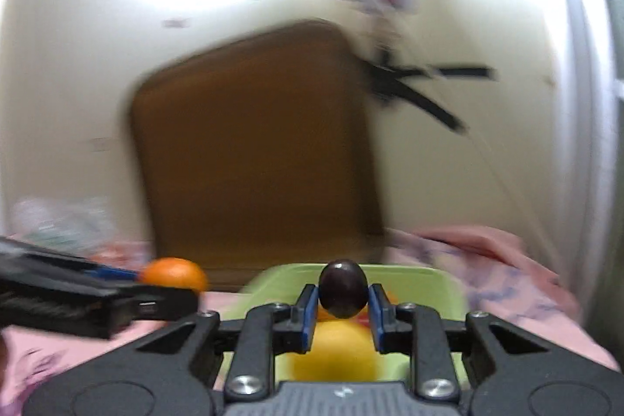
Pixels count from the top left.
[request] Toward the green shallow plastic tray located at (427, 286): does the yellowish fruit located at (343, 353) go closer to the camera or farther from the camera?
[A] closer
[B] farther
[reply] [B] farther
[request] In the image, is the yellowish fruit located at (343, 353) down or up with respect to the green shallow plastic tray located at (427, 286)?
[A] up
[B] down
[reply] [B] down
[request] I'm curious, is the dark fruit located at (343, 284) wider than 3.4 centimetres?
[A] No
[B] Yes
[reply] [A] No
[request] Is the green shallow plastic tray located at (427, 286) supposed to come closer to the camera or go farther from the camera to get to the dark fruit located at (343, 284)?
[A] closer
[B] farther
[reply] [A] closer
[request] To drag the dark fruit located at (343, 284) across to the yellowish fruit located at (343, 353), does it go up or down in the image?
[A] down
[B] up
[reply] [A] down
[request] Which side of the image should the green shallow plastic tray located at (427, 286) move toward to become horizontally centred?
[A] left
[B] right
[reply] [A] left
